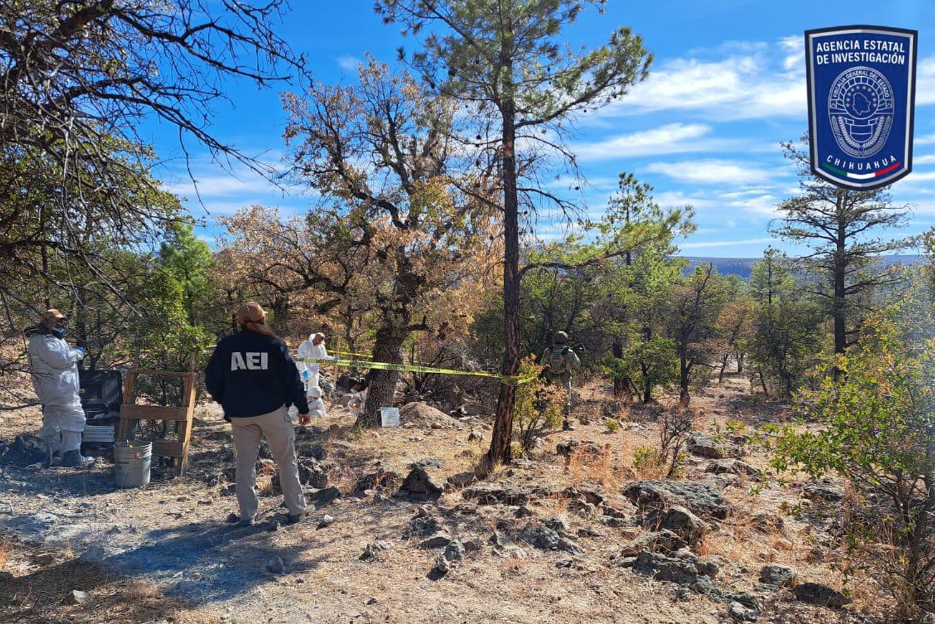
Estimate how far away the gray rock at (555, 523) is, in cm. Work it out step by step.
Endpoints: (544, 520), (569, 532)
Actual size: about 24.9 cm
Apparent size = sqrt((569 - 544)^2 + (532 - 520)^2) = 28 px
Focal length: about 640 px
Distance from the camera = focal length * actual size / apparent size = 640 * 24.9 / 28 = 569.1 cm
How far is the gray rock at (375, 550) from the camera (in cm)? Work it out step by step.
Endpoints: (361, 560), (384, 541)
Actual size: about 22.9 cm
Apparent size = sqrt((384 - 361)^2 + (560 - 541)^2) = 30 px
Distance from the camera = focal length * actual size / apparent size = 640 * 22.9 / 30 = 488.5 cm
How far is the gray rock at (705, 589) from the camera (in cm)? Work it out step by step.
Endpoints: (693, 581), (721, 598)
Actual size: about 23.0 cm
Apparent size = sqrt((721 - 693)^2 + (598 - 581)^2) = 33 px
Distance from the camera = focal length * actual size / apparent size = 640 * 23.0 / 33 = 446.1 cm
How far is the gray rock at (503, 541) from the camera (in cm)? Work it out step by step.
Endpoints: (490, 535), (513, 549)
Actual size: about 21.9 cm
Apparent size = sqrt((513 - 490)^2 + (549 - 535)^2) = 27 px
Distance from the camera = focal length * actual size / apparent size = 640 * 21.9 / 27 = 519.1 cm
